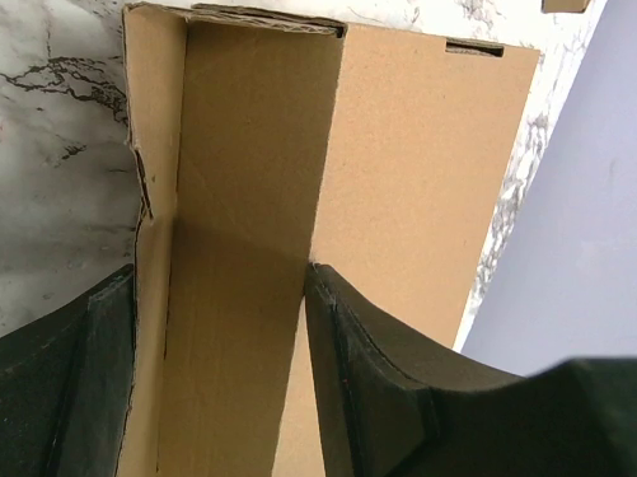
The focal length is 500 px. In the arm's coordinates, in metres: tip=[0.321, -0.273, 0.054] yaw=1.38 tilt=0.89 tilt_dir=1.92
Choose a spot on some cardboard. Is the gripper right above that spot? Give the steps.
Cardboard: at (295, 139)
Spot straight below the gripper: (160, 241)
Gap right in the picture ≈ 0.022 m
Gap up in the picture ≈ 0.038 m
Picture right, in the arm's axes = (cos(yaw), sin(yaw)) = (cos(1.38), sin(1.38)) = (0.190, 0.982)
Picture up, in the arm's axes = (-sin(yaw), cos(yaw)) = (-0.982, 0.190)
Move = gap right × picture right + gap up × picture up = 0.022 × (0.190, 0.982) + 0.038 × (-0.982, 0.190) = (-0.033, 0.029) m
Target = tip + move = (0.321, -0.273) + (-0.033, 0.029) = (0.288, -0.244) m
Distance to move = √((-0.033)² + 0.029²) = 0.044 m
Lined up (within 0.02 m)? 0.044 ≥ 0.02, so no
